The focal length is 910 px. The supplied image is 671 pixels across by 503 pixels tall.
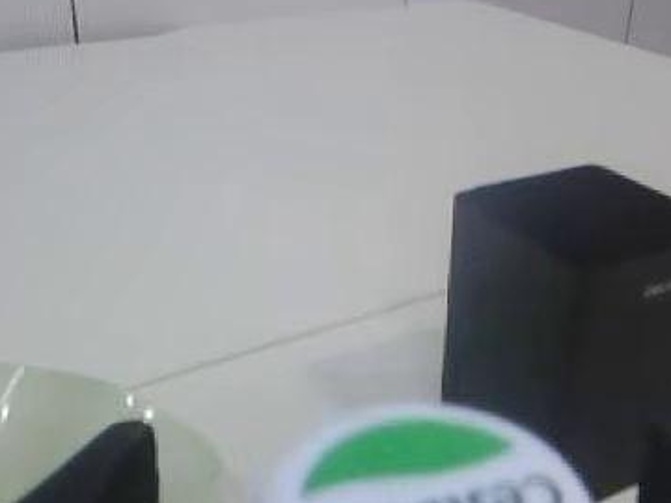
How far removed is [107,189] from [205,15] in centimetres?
43.6

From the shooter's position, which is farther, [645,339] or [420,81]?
[420,81]

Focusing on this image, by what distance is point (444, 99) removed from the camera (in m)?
0.774

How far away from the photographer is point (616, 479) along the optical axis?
1.134 ft

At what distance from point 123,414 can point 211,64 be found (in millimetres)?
599

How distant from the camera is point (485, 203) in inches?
13.33

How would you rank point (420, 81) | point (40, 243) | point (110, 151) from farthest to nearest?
1. point (420, 81)
2. point (110, 151)
3. point (40, 243)

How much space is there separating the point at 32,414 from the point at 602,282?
20.3 cm

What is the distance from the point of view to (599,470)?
0.338 metres

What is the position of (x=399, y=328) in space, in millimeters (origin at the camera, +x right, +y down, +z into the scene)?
(32, 38, 448)

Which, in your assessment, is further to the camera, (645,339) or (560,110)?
(560,110)

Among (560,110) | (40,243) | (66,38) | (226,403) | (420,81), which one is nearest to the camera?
(226,403)

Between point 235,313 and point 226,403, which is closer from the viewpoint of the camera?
point 226,403

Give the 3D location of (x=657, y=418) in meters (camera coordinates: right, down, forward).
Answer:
(0.121, 0.063, 0.342)

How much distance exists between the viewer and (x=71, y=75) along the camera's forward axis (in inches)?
32.34

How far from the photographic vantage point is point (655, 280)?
30.9cm

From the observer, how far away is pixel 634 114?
747 mm

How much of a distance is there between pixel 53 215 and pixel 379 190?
0.203 m

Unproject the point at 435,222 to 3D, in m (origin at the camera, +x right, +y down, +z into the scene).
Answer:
(0.061, -0.018, 0.556)

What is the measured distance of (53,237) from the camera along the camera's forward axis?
1.755ft

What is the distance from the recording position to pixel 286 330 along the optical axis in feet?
1.466

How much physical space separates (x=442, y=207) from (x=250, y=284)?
152mm

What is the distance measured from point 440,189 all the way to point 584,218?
10.65 inches
